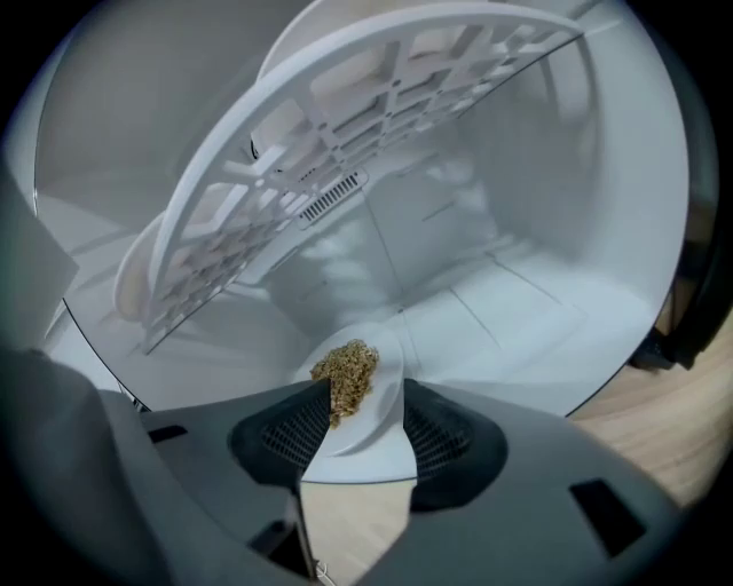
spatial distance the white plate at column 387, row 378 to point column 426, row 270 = 14.5 cm
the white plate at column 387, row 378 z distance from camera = 14.9 cm
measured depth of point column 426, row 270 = 22.2 cm
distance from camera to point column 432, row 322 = 17.2 cm
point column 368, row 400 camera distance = 14.4 cm
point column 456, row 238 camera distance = 20.3 cm
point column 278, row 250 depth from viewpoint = 21.6 cm
